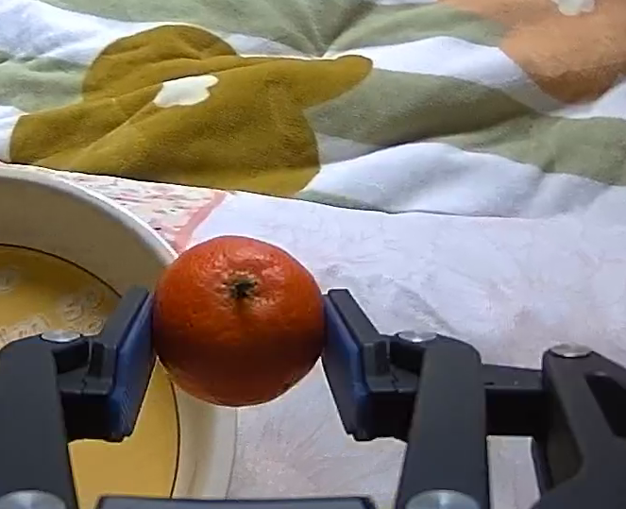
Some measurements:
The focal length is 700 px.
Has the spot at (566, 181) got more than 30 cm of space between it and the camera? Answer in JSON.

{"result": true}

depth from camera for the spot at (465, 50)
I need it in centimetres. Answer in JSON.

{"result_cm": 60.8}

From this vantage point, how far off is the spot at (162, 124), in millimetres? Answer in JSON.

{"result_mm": 540}

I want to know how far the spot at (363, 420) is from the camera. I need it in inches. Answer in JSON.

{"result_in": 4.1}

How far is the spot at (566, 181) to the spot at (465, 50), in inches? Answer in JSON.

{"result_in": 6.0}

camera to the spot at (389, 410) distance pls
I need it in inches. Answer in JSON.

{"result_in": 4.1}

